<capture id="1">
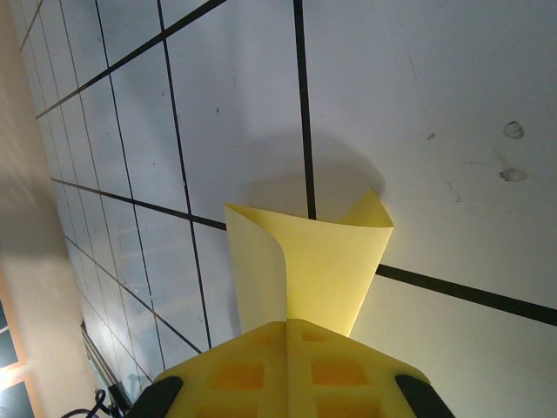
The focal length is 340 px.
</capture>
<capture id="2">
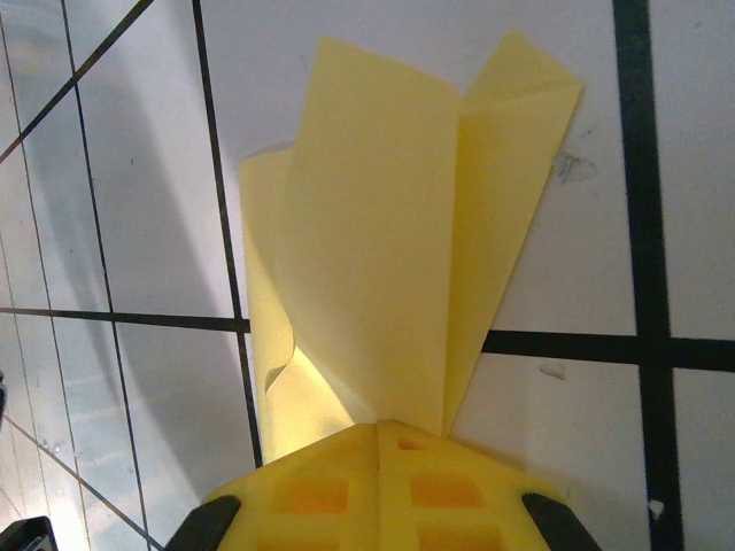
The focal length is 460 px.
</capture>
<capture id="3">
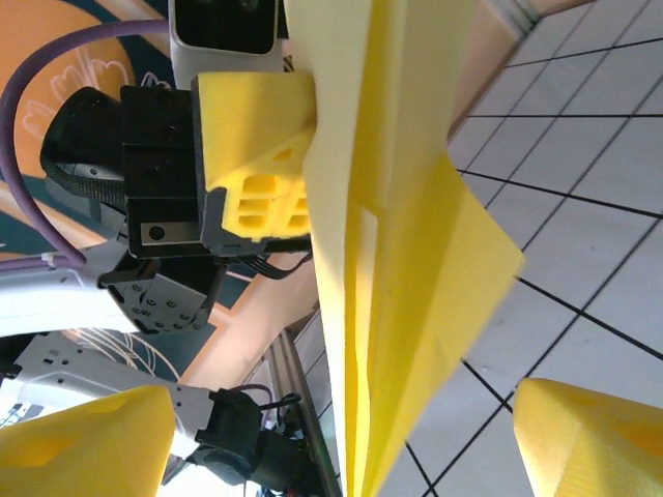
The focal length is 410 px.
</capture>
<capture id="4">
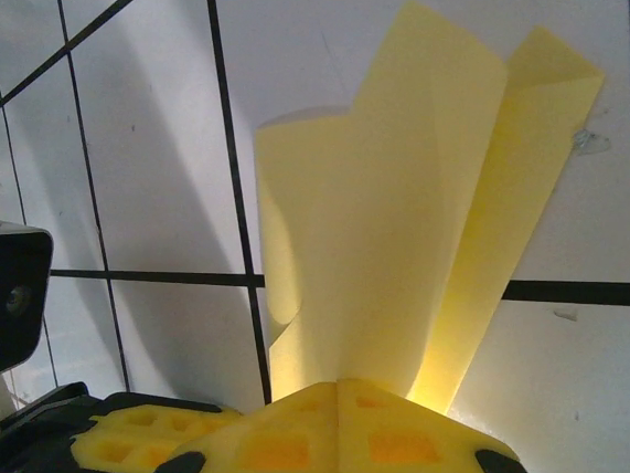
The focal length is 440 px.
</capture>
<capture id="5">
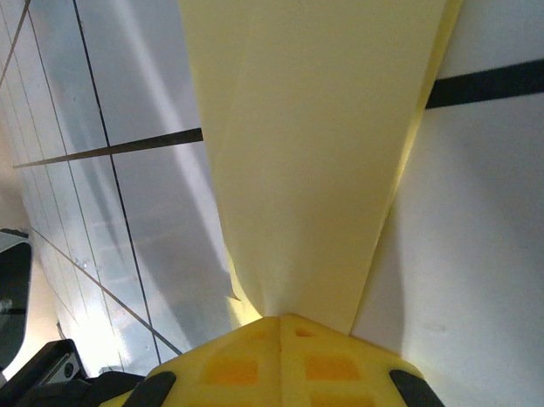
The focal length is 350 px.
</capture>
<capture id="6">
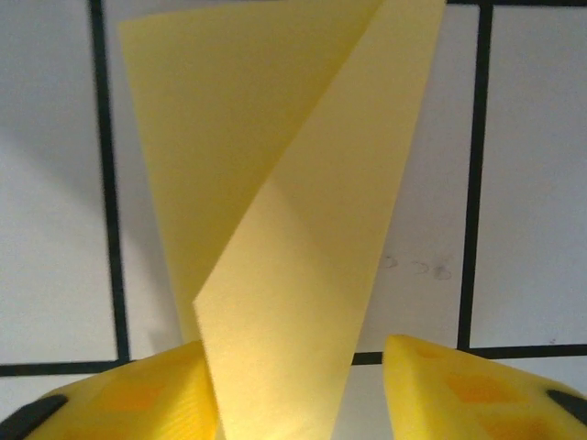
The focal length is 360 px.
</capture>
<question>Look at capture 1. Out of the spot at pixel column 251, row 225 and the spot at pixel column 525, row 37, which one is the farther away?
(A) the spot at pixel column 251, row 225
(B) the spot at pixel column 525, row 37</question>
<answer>(A)</answer>
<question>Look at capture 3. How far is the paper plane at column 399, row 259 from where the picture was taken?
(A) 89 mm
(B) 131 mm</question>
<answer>(A)</answer>
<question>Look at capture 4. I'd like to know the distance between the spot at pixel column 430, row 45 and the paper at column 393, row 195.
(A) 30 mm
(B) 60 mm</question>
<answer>(A)</answer>
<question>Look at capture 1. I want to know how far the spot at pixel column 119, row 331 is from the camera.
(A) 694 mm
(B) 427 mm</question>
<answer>(B)</answer>
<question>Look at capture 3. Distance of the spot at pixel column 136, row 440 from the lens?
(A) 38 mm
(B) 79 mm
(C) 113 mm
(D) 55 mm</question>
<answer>(B)</answer>
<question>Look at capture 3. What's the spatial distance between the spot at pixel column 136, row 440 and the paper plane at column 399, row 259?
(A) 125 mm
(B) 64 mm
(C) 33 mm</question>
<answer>(B)</answer>
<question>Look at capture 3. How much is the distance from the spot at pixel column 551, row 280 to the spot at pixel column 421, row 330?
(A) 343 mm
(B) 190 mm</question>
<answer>(A)</answer>
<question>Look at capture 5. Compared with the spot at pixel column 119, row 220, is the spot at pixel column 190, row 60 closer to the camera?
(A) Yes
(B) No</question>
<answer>(A)</answer>
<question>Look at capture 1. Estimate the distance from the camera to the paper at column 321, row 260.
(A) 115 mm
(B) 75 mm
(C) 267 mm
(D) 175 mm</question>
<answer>(A)</answer>
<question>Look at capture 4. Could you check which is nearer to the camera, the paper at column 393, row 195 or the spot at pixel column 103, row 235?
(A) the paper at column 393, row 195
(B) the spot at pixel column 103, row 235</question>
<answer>(A)</answer>
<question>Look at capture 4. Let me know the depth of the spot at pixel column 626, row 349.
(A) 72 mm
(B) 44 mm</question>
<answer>(A)</answer>
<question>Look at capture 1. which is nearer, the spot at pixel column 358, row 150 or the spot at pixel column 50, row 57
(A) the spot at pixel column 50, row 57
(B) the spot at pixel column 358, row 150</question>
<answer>(B)</answer>
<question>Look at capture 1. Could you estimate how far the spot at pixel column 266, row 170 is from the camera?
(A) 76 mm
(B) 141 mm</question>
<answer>(B)</answer>
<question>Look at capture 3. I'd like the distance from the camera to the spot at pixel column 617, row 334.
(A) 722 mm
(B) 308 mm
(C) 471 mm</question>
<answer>(B)</answer>
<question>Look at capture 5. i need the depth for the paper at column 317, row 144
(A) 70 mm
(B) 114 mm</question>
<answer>(A)</answer>
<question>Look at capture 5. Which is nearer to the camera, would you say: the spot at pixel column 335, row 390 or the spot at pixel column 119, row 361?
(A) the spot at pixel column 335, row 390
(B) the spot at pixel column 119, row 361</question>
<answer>(A)</answer>
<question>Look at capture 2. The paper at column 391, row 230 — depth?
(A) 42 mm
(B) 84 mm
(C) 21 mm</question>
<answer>(B)</answer>
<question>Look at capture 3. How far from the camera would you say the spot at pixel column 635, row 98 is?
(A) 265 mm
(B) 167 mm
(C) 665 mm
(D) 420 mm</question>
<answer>(D)</answer>
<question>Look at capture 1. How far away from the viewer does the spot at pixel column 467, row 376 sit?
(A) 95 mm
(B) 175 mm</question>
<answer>(A)</answer>
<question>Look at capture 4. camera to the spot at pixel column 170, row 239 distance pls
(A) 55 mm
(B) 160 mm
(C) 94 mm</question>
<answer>(B)</answer>
